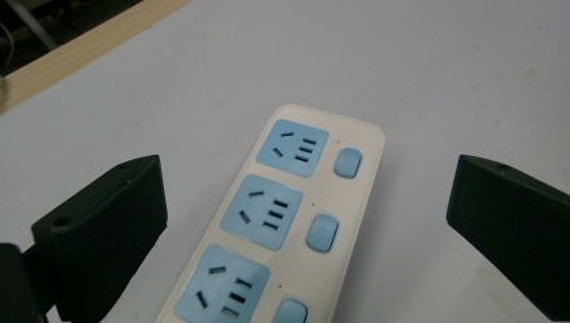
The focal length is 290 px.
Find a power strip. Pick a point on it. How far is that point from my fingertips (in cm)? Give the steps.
Where the fingertips would meet: pixel (311, 166), depth: about 11.2 cm
Power strip: pixel (266, 269), depth: about 13.6 cm
Forward = object depth - fingertip depth = 13.6 - 11.2 = 2.4 cm
Right of the fingertips: about -1.8 cm
Down from the fingertips: about 4.8 cm
Straight-line distance = sqrt(forward^2 + right^2 + down^2) = sqrt(2.4^2 + (-1.8)^2 + 4.8^2) = 5.7 cm
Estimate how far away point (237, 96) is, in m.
0.24
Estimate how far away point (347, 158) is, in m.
0.16
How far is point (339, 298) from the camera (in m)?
0.15
